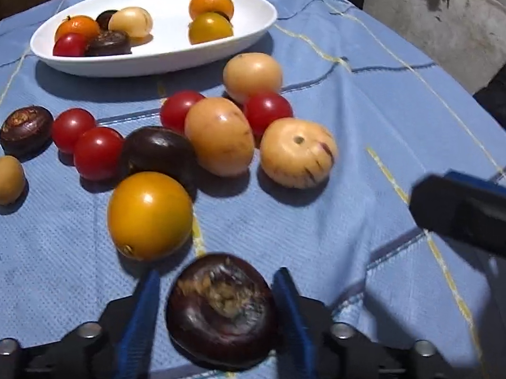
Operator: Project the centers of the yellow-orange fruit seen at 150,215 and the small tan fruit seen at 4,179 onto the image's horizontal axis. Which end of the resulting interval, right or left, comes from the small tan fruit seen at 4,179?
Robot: Left
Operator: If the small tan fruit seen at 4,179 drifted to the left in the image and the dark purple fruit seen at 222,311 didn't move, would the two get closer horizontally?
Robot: No
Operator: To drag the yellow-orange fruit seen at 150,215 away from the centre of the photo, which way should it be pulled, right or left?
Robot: Left
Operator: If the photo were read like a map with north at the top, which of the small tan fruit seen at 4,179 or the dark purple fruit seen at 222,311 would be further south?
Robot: The dark purple fruit
